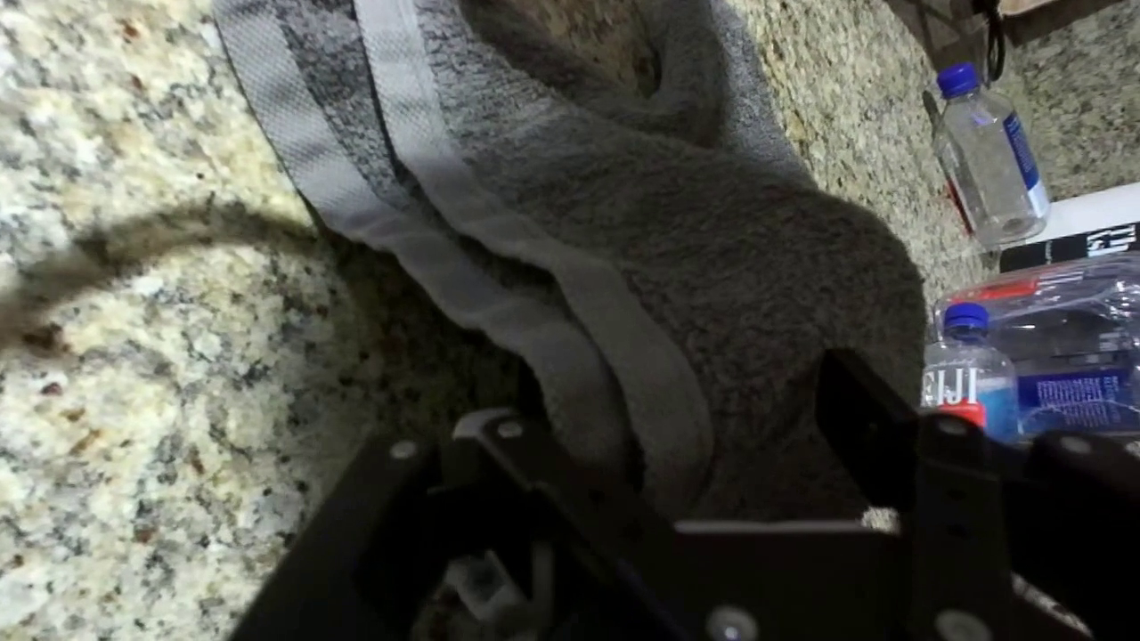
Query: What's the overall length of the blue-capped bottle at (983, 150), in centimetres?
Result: 17.9
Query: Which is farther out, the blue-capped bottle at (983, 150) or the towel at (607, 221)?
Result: blue-capped bottle
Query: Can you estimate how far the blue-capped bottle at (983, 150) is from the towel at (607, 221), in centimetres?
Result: 58.6
